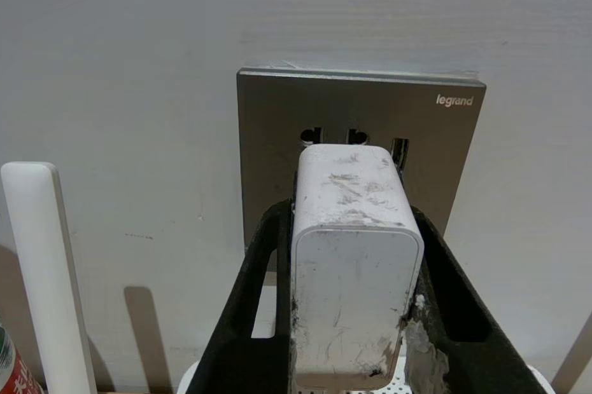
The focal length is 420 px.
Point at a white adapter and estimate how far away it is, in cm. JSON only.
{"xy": [356, 253], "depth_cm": 9.6}
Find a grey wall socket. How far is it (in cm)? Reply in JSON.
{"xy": [275, 126], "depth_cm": 15.1}
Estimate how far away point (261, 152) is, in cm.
15.7
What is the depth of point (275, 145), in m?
0.155
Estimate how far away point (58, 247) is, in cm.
12.1
